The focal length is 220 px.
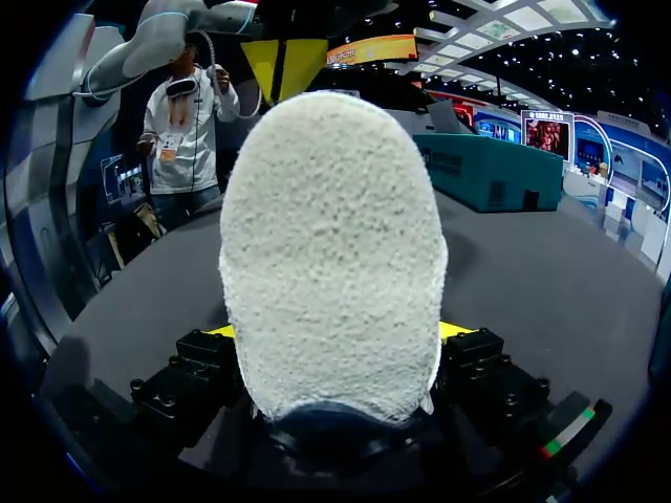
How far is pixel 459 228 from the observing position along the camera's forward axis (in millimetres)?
291

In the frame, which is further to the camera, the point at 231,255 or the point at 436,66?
the point at 436,66

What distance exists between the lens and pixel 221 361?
0.202 ft

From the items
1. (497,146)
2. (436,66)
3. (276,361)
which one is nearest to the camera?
(276,361)

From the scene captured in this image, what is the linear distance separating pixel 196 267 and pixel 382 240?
259 millimetres

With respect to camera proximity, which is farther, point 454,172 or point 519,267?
point 454,172

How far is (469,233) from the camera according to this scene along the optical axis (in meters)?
0.275

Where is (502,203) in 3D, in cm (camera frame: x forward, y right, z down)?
(34.0, 31.1, -7.1)

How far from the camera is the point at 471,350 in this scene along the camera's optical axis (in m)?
0.061

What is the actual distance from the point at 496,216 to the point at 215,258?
45.2cm

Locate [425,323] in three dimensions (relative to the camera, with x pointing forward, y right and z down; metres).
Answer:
(0.053, 0.023, 0.022)

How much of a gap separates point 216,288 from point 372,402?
193 mm

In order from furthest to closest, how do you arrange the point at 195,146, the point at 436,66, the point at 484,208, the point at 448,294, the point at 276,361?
the point at 436,66 > the point at 195,146 > the point at 484,208 > the point at 448,294 > the point at 276,361

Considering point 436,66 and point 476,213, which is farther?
point 436,66

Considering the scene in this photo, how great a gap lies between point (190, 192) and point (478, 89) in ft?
24.946

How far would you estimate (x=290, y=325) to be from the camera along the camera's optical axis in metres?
0.051

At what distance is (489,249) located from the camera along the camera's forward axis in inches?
9.01

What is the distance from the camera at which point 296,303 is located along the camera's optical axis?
2.00 inches

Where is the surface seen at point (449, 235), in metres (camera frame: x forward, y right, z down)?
(0.273, 0.146, -0.008)

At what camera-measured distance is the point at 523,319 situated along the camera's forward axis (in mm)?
125

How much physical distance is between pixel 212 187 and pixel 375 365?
118.2 cm

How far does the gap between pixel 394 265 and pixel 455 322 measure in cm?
12.6

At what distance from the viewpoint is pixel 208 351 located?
0.062 meters
